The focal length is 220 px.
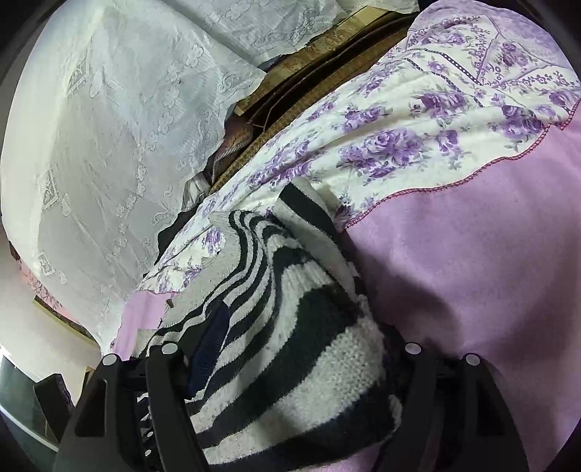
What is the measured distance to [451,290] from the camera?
77 mm

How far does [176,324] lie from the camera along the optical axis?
0.759 feet

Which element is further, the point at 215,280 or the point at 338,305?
the point at 215,280

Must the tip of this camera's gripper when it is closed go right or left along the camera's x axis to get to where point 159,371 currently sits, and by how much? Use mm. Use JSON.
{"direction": "left", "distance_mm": 47}

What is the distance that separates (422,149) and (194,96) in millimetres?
453

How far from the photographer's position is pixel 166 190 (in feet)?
1.728

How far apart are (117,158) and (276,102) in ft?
1.496

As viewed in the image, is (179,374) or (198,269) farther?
(198,269)

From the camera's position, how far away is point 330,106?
0.761ft

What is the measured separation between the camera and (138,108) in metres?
0.358

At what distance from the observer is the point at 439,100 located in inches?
4.90

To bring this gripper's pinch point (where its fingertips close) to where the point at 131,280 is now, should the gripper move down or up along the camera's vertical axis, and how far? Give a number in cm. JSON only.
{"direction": "down", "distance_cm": 10.9}

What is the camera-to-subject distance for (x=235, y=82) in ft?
1.109

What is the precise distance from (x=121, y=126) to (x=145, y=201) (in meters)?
0.241

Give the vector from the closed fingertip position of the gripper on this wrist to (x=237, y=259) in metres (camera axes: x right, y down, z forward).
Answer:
(-0.055, -0.023, 0.082)

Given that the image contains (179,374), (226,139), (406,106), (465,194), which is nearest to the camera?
(179,374)

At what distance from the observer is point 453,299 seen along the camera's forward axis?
75mm

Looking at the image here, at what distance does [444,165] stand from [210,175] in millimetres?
529

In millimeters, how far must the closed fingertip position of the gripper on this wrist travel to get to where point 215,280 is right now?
127

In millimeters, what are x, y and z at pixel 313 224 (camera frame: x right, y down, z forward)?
(14, -14, 144)

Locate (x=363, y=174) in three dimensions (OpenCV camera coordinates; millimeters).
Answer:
(58, -58, 170)

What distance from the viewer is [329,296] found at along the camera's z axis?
8.8cm

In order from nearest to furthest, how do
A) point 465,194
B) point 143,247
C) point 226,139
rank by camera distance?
point 465,194 → point 226,139 → point 143,247

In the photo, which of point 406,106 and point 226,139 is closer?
point 406,106

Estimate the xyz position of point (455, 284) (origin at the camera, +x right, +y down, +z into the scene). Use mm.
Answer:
(70, 17, 77)

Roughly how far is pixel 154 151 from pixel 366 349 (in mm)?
593

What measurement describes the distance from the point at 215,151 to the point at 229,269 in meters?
0.368
